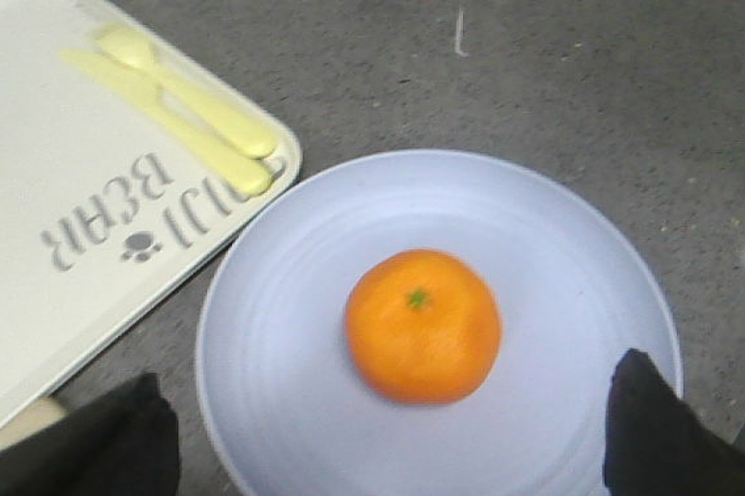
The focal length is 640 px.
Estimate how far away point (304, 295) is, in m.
0.338
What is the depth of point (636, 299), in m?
0.324
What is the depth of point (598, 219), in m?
0.336
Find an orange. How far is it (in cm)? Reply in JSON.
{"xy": [422, 315], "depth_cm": 27.3}
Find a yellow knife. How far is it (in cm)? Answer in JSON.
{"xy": [247, 176], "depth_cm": 36.7}
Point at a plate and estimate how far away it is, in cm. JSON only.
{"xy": [472, 495], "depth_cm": 29.9}
